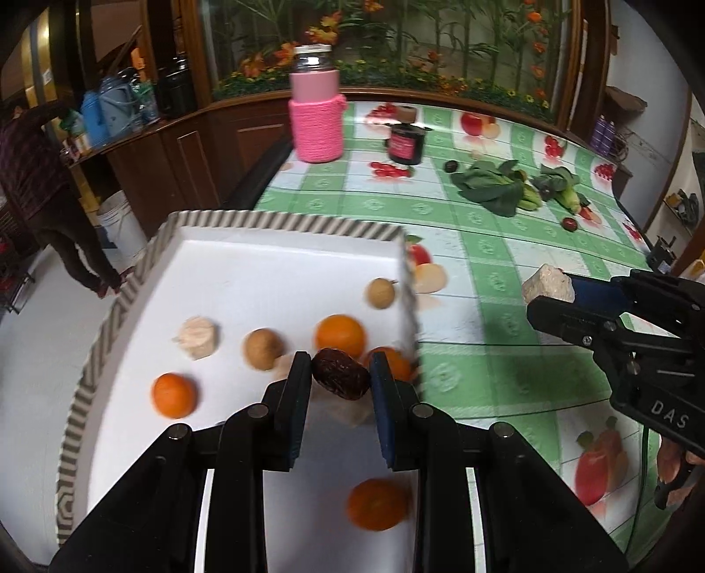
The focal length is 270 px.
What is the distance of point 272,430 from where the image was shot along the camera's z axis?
74 mm

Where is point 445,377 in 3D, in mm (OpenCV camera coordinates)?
(75, 63, 177)

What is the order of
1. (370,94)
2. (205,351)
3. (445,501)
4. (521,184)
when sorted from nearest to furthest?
1. (445,501)
2. (205,351)
3. (521,184)
4. (370,94)

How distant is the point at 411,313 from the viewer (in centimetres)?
17.8

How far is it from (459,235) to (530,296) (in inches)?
6.59

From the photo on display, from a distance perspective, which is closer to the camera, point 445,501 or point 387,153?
point 445,501

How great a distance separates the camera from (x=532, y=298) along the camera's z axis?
0.388 ft

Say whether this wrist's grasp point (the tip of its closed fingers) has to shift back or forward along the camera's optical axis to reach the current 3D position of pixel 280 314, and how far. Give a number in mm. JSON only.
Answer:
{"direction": "forward", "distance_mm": 72}

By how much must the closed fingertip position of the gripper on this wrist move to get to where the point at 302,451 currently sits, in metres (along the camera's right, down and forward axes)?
(-0.022, 0.063, 0.011)

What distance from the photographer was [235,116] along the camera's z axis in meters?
0.994

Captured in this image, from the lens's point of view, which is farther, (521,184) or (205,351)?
(521,184)

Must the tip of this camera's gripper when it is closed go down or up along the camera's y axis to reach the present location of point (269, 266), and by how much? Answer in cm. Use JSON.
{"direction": "up", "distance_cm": 5.4}

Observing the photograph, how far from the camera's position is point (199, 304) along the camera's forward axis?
0.203 m

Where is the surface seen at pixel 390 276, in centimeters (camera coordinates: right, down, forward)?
(4.4, -1.1, 23.0)

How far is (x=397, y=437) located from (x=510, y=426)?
36mm

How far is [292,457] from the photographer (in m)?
0.069

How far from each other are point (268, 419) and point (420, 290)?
0.181 m

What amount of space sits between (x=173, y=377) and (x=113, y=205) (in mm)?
1778

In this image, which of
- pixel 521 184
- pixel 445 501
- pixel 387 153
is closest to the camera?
pixel 445 501

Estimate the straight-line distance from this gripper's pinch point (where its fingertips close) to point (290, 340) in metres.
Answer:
0.068

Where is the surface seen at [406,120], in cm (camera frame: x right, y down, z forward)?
(9.6, -24.5, 33.2)

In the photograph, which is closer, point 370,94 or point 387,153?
point 387,153

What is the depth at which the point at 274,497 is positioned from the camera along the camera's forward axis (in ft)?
0.398

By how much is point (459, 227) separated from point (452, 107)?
1.010m

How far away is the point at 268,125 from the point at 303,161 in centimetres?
89.3

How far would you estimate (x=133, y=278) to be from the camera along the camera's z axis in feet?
0.573

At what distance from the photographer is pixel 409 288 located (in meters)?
0.190
